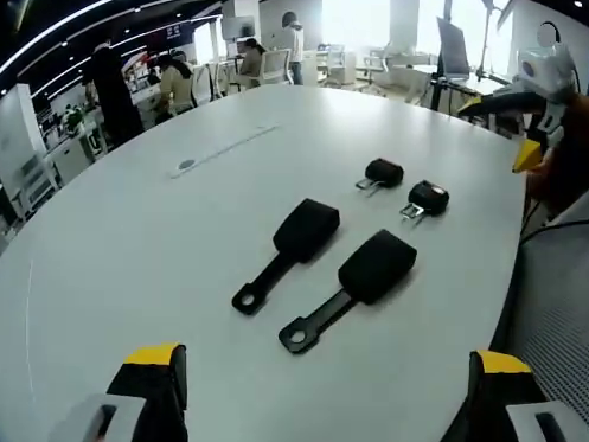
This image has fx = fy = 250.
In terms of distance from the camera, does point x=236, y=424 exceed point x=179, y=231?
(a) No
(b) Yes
a

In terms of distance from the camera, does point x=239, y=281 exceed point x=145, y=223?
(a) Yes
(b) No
b

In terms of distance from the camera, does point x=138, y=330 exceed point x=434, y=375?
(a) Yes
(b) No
a

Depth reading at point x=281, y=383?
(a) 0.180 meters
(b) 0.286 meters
a

